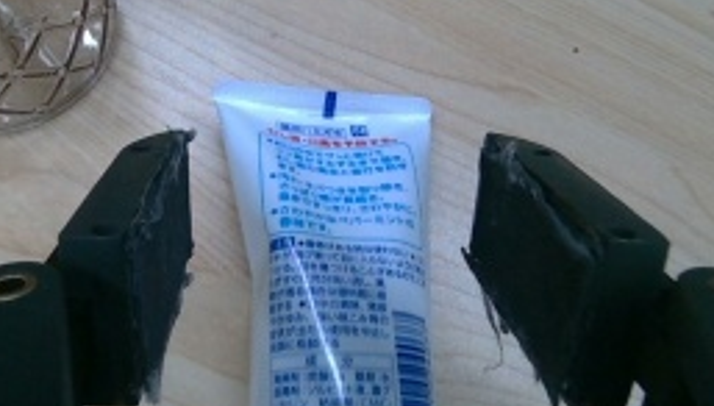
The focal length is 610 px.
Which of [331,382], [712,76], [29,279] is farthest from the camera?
[712,76]

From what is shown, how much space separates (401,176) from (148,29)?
0.302ft

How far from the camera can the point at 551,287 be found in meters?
0.08

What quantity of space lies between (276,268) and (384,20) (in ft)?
0.32

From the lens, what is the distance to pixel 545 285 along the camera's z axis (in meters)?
0.09

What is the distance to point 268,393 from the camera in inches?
4.95

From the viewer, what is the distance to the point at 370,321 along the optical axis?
12.9cm

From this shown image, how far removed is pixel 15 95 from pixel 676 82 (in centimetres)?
19.7

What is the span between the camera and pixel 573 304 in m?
0.08

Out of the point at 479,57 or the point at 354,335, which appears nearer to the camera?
the point at 354,335

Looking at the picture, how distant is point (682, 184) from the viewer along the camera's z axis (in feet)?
0.61

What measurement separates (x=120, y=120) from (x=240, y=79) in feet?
0.12

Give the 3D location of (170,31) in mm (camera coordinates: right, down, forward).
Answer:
(-58, -53, 179)

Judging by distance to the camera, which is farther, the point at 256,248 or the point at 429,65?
the point at 429,65

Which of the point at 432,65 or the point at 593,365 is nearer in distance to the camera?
the point at 593,365

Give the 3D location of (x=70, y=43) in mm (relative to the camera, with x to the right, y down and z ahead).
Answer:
(-76, -42, 149)

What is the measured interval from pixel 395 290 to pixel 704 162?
0.11 m

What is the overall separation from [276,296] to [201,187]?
0.166ft

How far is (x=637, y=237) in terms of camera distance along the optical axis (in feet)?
0.25

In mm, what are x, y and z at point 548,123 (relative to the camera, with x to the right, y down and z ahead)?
(57, -24, 188)

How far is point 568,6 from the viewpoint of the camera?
0.665ft

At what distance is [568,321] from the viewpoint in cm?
8.0

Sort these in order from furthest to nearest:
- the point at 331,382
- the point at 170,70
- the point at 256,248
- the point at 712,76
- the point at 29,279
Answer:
the point at 712,76 > the point at 170,70 > the point at 256,248 > the point at 331,382 > the point at 29,279
